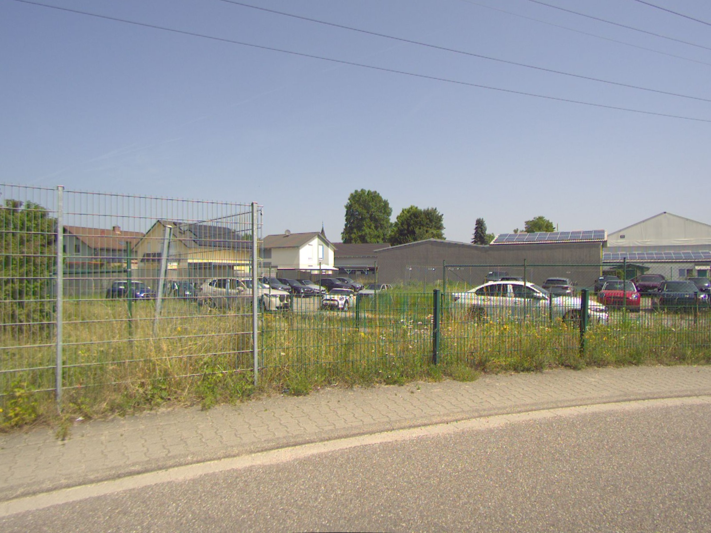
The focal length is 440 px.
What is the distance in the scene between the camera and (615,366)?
636 centimetres

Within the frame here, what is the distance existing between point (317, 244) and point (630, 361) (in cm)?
5999

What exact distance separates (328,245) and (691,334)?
201 feet

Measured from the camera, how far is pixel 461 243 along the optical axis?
156ft

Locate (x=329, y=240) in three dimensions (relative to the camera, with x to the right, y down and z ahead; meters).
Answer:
(-4.17, -3.77, 67.74)

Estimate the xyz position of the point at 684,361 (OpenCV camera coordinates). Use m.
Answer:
(4.99, 1.39, 6.78)

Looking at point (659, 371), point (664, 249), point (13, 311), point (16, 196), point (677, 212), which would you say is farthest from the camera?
point (677, 212)

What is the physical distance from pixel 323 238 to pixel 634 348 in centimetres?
6076

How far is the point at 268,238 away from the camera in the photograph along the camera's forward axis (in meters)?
66.3

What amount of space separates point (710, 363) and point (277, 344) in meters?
9.40

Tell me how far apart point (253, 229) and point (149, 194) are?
3.76 feet

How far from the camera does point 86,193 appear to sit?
4.17 meters

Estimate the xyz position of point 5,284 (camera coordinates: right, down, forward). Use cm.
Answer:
(-670, 34, 821)

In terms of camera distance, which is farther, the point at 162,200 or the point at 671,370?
the point at 671,370

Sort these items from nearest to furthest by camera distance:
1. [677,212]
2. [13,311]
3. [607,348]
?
1. [607,348]
2. [13,311]
3. [677,212]

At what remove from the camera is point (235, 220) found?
497 cm

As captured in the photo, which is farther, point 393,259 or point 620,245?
point 620,245

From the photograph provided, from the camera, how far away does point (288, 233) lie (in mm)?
66048

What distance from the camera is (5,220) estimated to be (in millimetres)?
10140

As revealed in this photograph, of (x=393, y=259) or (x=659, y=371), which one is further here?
(x=393, y=259)

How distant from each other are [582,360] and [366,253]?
71.7 metres

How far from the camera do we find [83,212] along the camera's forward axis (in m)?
4.22

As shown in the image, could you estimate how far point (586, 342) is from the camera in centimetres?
657
